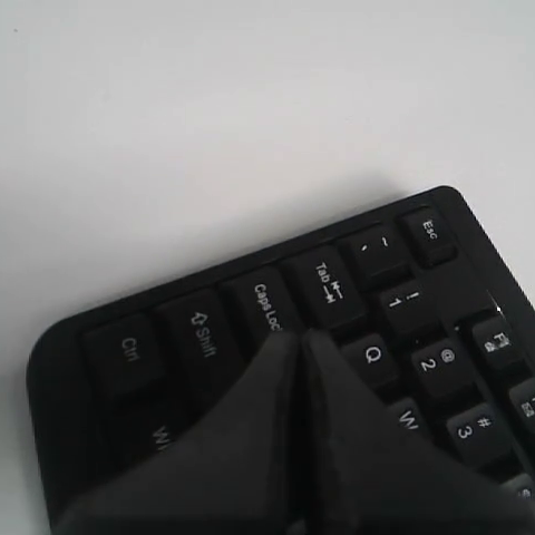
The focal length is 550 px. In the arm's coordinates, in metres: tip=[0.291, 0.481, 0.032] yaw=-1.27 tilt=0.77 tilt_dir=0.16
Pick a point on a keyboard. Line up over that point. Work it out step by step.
Keyboard: pixel (427, 368)
Going straight down, the gripper lands at: (272, 420)
Offset right in the picture: about 0.040 m
Offset up in the picture: about 0.013 m
Picture right, in the arm's axes = (cos(yaw), sin(yaw)) = (cos(-1.27), sin(-1.27)) = (0.296, -0.955)
Picture up, in the arm's axes = (-sin(yaw), cos(yaw)) = (0.955, 0.296)
Move = offset right * picture right + offset up * picture up = 0.040 * (0.296, -0.955) + 0.013 * (0.955, 0.296) = (0.024, -0.034) m
Goal = tip + move = (0.291, 0.481) + (0.024, -0.034) = (0.315, 0.447) m
Length of the move = sqrt(0.024^2 + (-0.034)^2) = 0.042 m
Lined up already (within 0.02 m)? 0.042 >= 0.02, so no
